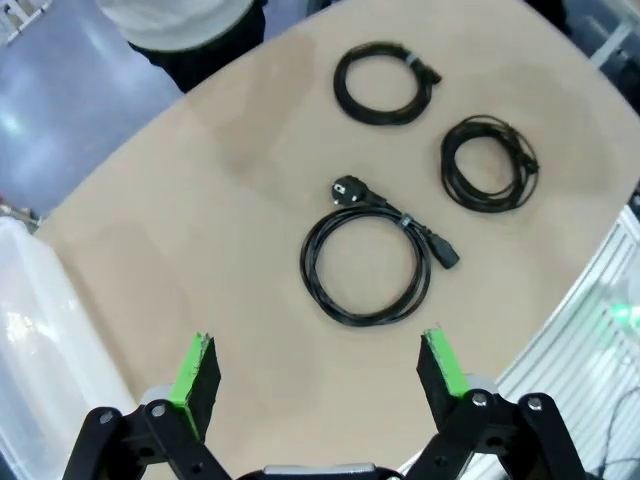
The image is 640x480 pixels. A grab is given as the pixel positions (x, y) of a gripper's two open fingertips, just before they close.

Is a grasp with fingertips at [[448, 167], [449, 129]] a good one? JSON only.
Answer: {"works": false, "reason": "finger_hits_object"}

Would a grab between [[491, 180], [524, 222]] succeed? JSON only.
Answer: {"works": true}

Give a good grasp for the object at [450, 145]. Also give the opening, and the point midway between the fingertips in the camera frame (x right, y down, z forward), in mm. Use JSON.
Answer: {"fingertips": [[502, 179], [529, 209]], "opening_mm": 58, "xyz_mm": [279, -73, 459]}

